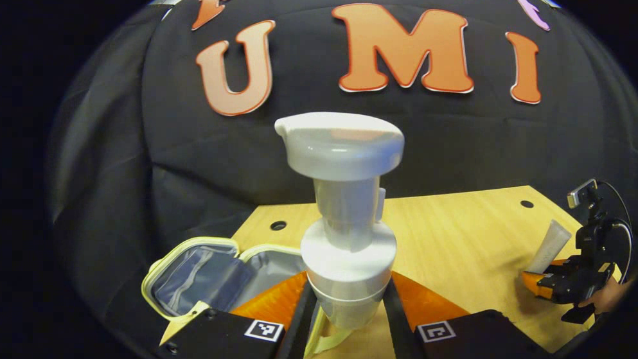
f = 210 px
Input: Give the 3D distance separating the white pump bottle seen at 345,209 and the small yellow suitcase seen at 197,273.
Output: 0.510 meters
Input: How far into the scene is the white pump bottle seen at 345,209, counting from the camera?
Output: 0.077 meters
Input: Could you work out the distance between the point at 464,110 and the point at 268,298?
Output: 0.662 meters
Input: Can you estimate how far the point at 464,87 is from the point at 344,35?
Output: 0.373 meters
